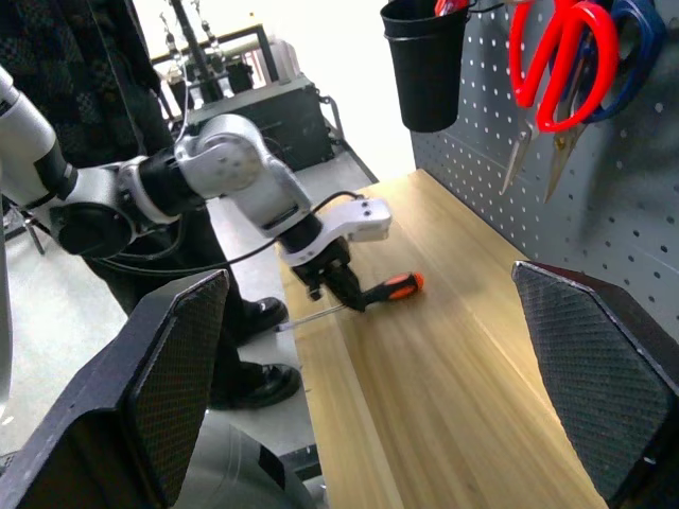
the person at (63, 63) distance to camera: 644 millimetres
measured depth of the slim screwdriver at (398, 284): 487 millimetres
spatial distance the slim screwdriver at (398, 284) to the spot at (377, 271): 64 millimetres
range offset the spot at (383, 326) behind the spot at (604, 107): 185 millimetres
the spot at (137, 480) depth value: 65 millimetres
